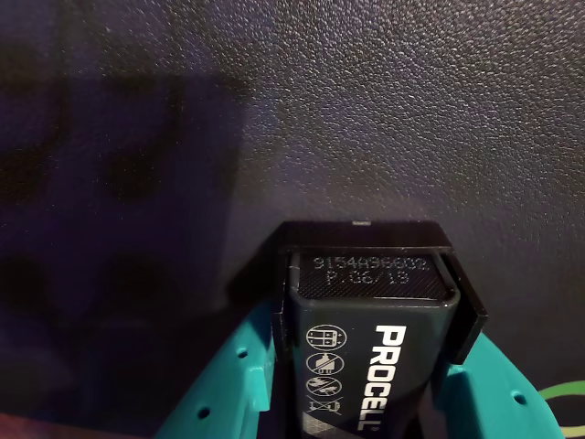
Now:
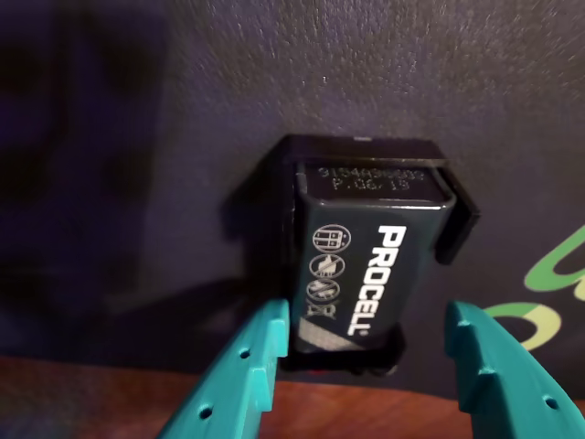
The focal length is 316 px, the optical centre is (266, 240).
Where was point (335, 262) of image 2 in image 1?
moved
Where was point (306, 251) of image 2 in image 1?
moved
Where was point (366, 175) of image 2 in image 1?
moved
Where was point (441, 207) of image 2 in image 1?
moved
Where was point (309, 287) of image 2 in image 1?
moved
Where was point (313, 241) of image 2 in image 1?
moved
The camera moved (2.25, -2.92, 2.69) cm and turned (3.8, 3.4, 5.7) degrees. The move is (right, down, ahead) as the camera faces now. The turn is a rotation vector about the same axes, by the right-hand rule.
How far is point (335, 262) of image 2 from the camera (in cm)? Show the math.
Match in image 1: it moved, so can't triangulate
Depth by eye ≈ 9.8 cm
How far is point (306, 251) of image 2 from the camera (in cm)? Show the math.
Match in image 1: it moved, so can't triangulate
Depth by eye ≈ 9.6 cm
